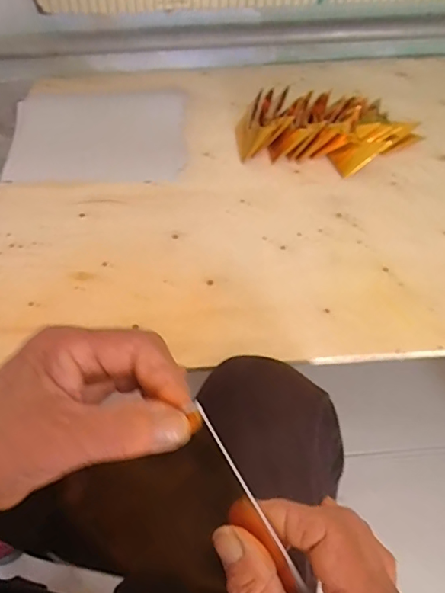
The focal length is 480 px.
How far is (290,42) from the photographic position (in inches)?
35.55

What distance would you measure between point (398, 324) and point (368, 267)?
87 millimetres

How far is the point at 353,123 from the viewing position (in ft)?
2.433

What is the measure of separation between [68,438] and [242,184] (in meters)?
0.573

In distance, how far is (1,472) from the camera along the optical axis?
186 mm

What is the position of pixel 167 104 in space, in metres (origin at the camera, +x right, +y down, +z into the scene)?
(-0.093, -0.323, 0.820)

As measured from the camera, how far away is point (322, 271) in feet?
1.952

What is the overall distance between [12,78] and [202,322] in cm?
66.0

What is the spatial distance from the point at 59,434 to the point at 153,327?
0.354 metres

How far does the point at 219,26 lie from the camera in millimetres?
849

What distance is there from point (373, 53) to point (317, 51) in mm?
115

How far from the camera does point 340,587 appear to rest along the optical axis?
191mm

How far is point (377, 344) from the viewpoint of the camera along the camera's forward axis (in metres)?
0.531

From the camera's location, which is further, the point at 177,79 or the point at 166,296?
the point at 177,79

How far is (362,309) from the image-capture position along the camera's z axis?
55.9 cm

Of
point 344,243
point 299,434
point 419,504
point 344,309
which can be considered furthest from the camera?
point 419,504

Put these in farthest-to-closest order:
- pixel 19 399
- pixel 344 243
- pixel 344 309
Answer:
pixel 344 243
pixel 344 309
pixel 19 399

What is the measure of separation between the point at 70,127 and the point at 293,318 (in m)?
0.521

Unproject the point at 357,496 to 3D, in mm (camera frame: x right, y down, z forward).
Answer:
(249, 368, 887)

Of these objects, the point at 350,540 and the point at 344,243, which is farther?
the point at 344,243

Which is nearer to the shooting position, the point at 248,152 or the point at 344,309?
the point at 344,309

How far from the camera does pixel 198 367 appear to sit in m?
0.516

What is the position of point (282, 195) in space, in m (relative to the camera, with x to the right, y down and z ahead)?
(0.085, -0.144, 0.690)
